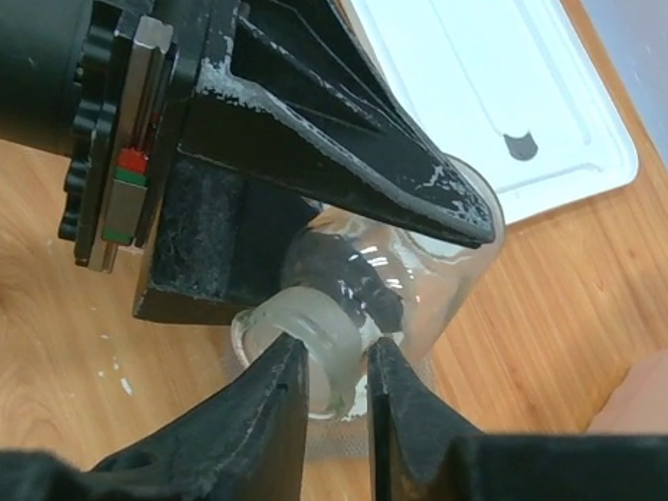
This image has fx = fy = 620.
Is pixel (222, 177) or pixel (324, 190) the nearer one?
I'd say pixel (324, 190).
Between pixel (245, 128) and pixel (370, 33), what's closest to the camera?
Pixel (245, 128).
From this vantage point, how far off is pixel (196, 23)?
The depth is 0.124 m.
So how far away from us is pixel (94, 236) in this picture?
Maybe 0.158 m.
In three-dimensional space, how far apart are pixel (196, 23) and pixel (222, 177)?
roughly 0.074 m
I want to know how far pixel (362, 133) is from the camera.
About 0.154 m.
